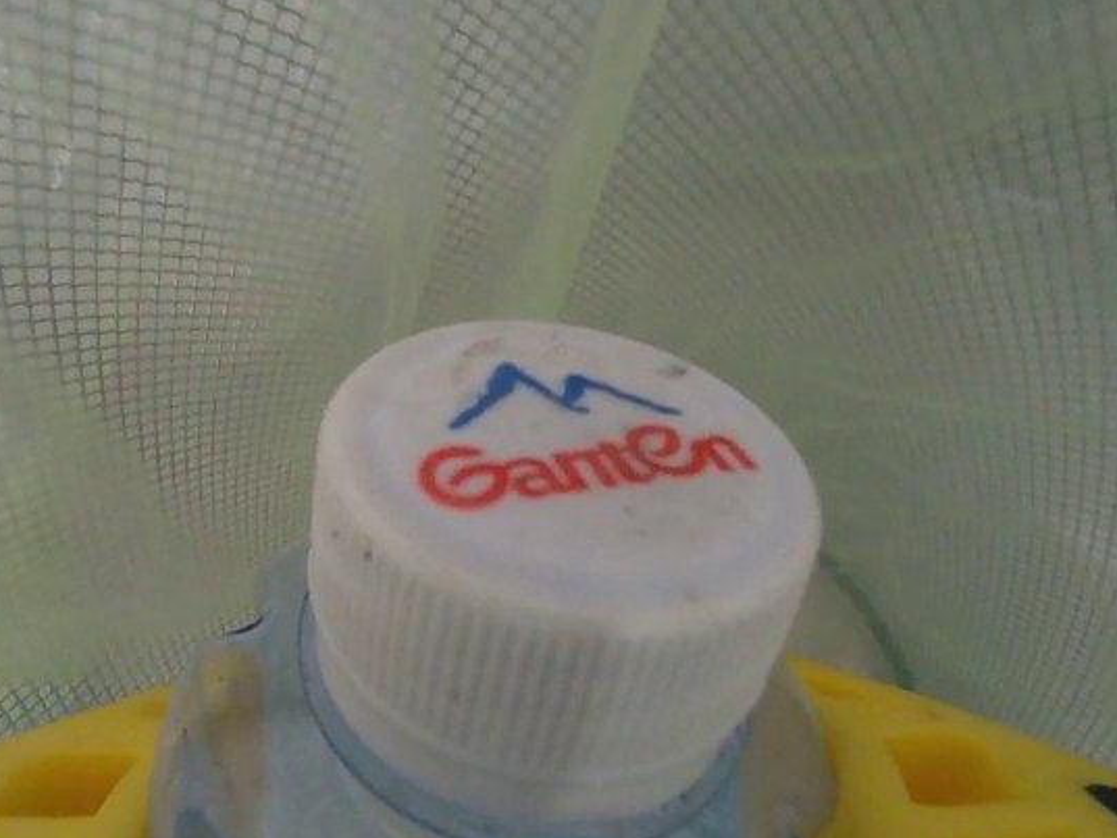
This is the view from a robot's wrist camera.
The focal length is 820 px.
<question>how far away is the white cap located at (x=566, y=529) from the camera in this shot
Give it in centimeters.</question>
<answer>6.0 cm</answer>
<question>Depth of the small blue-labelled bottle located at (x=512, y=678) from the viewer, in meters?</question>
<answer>0.057 m</answer>
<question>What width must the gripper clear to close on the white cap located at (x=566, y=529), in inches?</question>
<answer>1.5 in</answer>
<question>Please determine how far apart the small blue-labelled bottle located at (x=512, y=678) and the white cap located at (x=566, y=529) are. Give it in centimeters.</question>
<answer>1.1 cm</answer>
